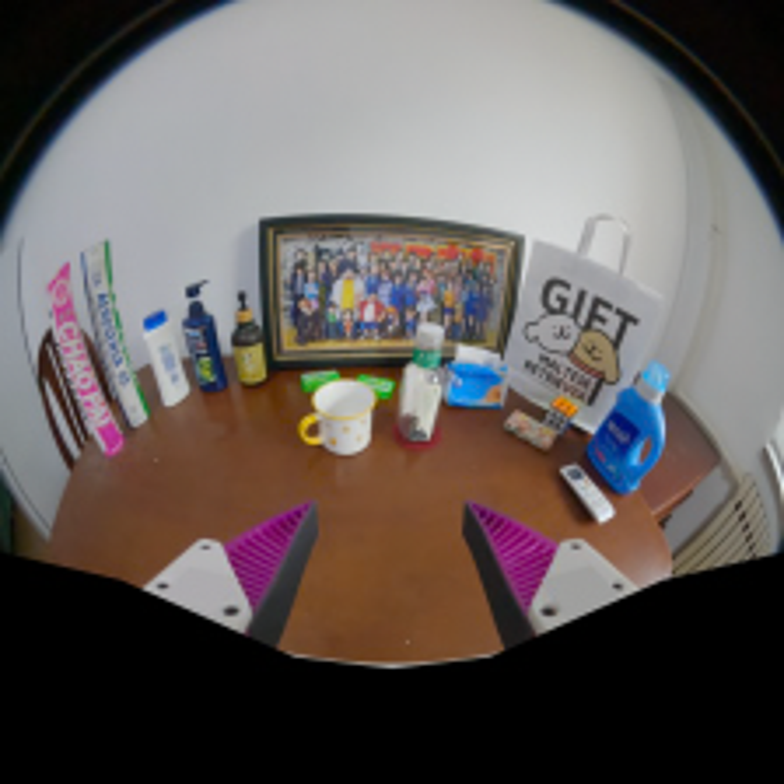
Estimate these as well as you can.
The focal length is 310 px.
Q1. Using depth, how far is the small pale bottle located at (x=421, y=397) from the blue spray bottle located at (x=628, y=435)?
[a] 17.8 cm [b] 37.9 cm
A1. [b]

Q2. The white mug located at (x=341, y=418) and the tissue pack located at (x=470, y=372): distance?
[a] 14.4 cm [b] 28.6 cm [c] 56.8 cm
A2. [b]

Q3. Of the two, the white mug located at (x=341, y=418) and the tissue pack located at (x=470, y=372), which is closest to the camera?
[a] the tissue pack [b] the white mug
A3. [b]

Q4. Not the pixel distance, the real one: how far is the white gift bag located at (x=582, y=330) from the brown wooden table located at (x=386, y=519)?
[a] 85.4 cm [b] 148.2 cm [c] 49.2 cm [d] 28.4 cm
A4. [c]

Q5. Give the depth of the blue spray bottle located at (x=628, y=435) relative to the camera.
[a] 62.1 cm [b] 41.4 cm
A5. [b]

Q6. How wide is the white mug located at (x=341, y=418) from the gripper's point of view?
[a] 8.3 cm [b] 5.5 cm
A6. [a]

